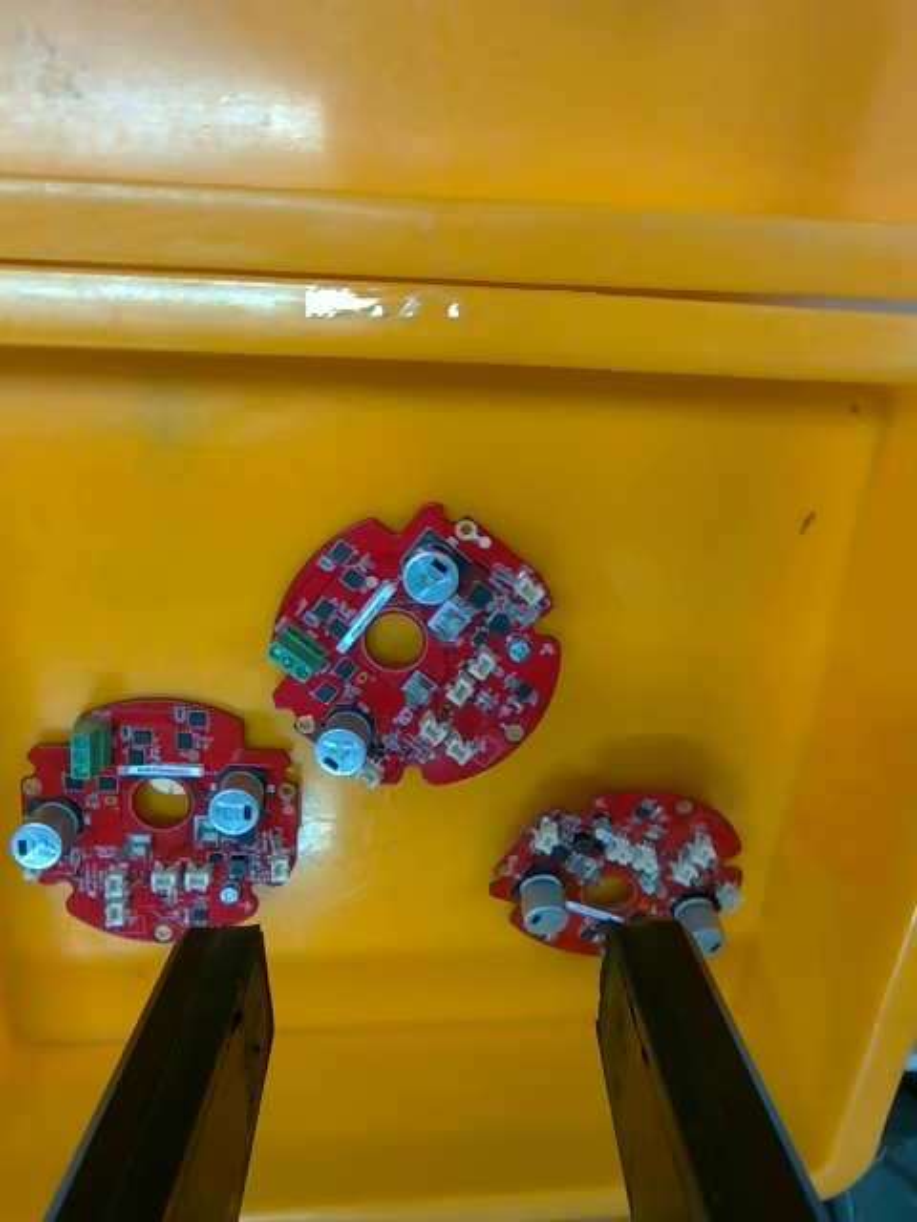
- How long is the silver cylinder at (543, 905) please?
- 2.3 centimetres
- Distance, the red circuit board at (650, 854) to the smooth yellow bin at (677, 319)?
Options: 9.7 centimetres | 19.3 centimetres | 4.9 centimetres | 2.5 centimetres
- 19.3 centimetres
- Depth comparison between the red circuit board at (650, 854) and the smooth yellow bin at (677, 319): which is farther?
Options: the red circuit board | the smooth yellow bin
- the red circuit board
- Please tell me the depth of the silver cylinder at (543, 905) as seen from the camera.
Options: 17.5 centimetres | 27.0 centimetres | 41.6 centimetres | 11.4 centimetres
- 27.0 centimetres
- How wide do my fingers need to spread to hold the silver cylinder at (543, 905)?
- 1.5 centimetres
